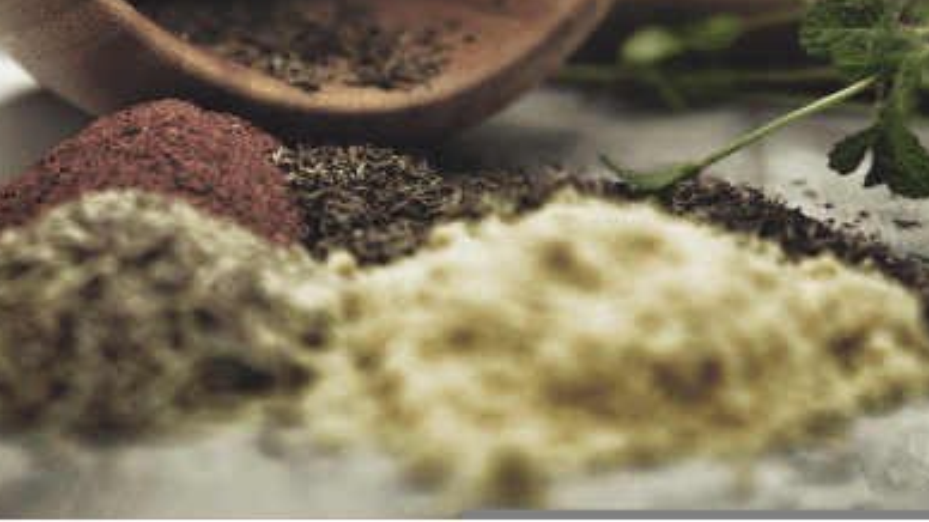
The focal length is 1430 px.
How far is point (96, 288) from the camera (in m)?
0.169
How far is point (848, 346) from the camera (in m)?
0.178
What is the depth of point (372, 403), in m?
0.165
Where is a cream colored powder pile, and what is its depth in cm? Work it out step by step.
Location: (606, 348)
Endpoints: (324, 372), (923, 334)
Apparent size = sqrt((923 - 324)**2 + (372 - 334)**2) = 600 px
Physical size ~ 7.1 cm
Distance = focal length * physical size / apparent size = 1430 * 7.1 / 600 = 16.9 cm
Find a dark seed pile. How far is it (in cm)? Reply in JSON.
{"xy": [420, 197], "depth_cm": 21.0}
